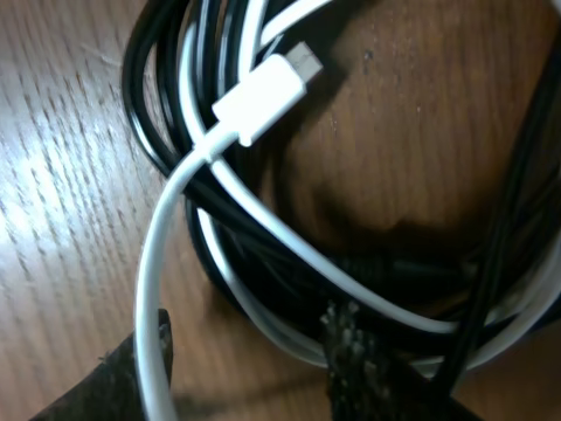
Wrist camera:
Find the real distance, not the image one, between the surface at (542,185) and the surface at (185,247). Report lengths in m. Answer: 0.093 m
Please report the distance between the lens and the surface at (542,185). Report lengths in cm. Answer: 10.0 cm
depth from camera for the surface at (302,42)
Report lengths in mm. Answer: 84 mm
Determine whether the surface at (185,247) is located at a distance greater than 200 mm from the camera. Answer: no
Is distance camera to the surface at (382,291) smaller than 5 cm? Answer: no
